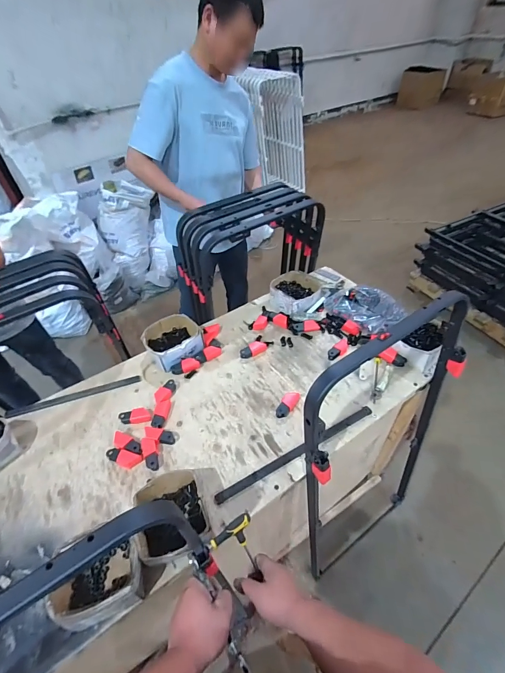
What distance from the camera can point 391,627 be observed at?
119.2 cm

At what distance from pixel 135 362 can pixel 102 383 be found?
116 mm

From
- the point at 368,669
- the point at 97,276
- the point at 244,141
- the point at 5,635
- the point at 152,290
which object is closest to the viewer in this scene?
the point at 368,669

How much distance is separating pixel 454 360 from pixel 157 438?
834 millimetres

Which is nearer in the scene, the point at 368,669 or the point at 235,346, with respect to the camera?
the point at 368,669

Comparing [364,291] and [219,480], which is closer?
[219,480]

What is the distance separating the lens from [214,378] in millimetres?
1004

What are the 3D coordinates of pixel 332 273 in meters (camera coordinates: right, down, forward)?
(0.344, -0.272, 1.397)

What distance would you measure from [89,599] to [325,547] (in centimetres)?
102.8

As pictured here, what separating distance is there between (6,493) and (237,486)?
0.565 metres

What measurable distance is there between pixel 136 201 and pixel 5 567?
251.2 centimetres

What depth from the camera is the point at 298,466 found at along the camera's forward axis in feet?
2.620

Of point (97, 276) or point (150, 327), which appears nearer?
point (150, 327)

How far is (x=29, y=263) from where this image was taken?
0.965m

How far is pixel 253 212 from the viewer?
1.137m

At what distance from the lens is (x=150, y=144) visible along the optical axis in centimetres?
124.1

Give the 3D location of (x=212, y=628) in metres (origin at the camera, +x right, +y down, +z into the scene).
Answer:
(-0.058, 0.424, 0.473)

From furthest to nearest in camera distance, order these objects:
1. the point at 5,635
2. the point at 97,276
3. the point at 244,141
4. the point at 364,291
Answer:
the point at 97,276 → the point at 244,141 → the point at 364,291 → the point at 5,635

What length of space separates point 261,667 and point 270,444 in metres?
0.898

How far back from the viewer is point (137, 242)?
8.797 feet

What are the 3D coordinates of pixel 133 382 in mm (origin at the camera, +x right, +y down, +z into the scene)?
(-373, 143, 1019)

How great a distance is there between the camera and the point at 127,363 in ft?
3.520

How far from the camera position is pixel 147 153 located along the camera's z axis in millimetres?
1254
